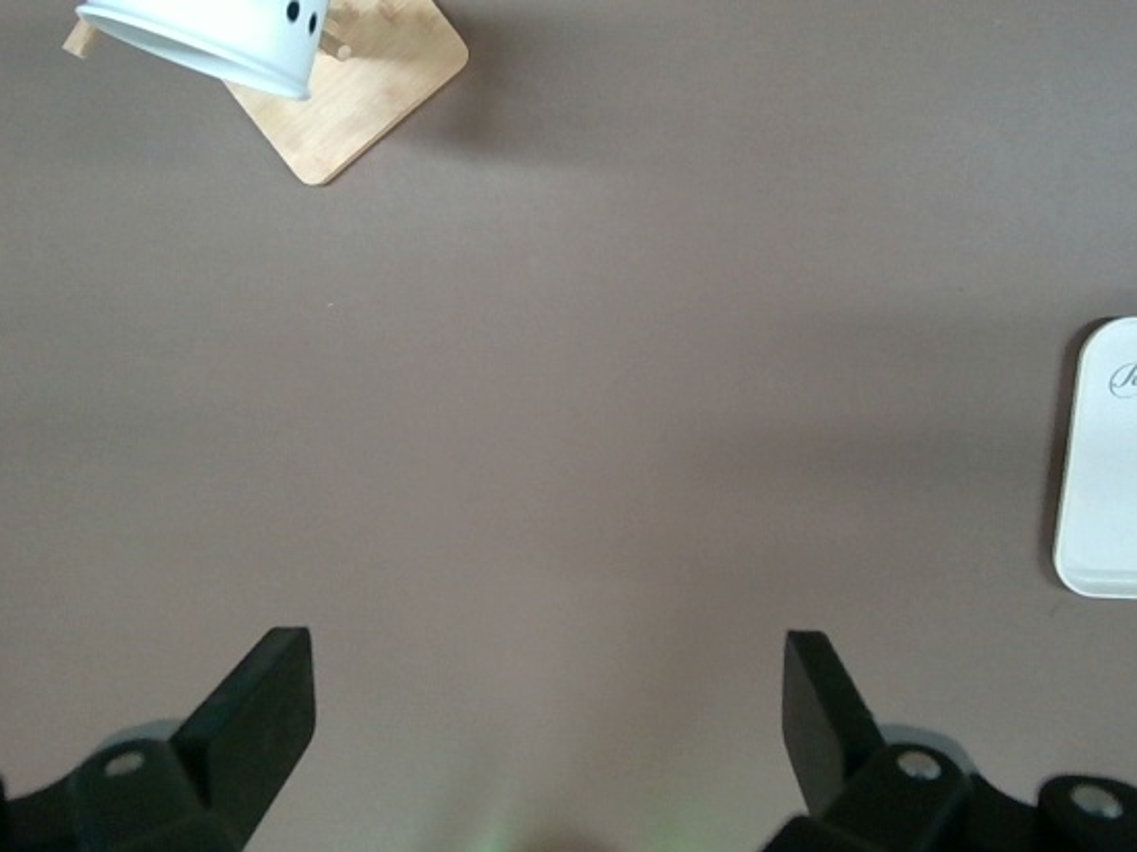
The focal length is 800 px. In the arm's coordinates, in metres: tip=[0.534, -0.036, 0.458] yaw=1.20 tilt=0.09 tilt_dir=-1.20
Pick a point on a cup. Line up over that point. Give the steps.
Cup: pixel (232, 11)
Spot straight below the gripper: (624, 363)
Error right in the image ≈ -0.142 m
Error up in the image ≈ 0.184 m
Image right, in the arm's axes = (cos(yaw), sin(yaw)) = (cos(1.20), sin(1.20)) = (0.362, 0.932)
Image up, in the arm's axes = (-sin(yaw), cos(yaw)) = (-0.932, 0.362)
Move = error right * image right + error up * image up = -0.142 * (0.362, 0.932) + 0.184 * (-0.932, 0.362) = (-0.223, -0.066) m
New position = tip + move = (0.534, -0.036) + (-0.223, -0.066) = (0.311, -0.102) m
Length of the move = sqrt((-0.223)^2 + (-0.066)^2) = 0.233 m
Lined up to begin with (within 0.02 m)? 0.233 >= 0.02, so no
